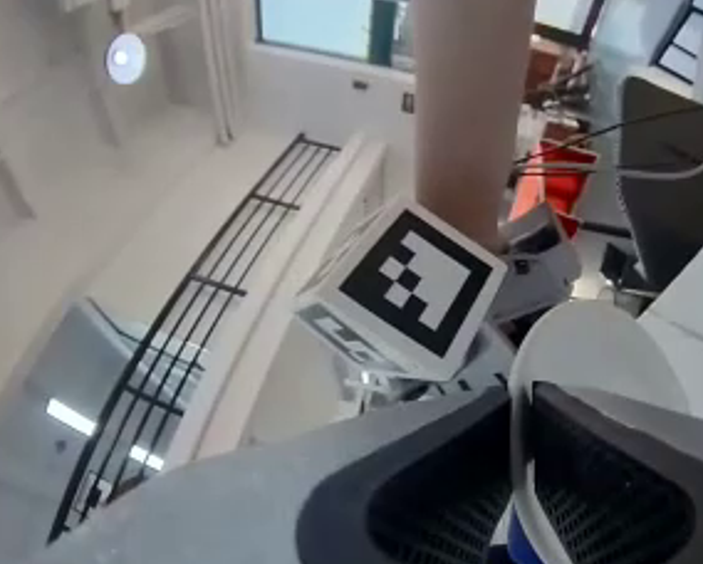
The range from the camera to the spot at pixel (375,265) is 17 centimeters.
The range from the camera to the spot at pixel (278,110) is 538 centimeters.
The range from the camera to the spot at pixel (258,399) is 332 centimeters.
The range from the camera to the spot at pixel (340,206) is 444 centimeters.
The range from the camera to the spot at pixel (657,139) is 46 centimeters.
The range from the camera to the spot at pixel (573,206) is 167 centimeters.
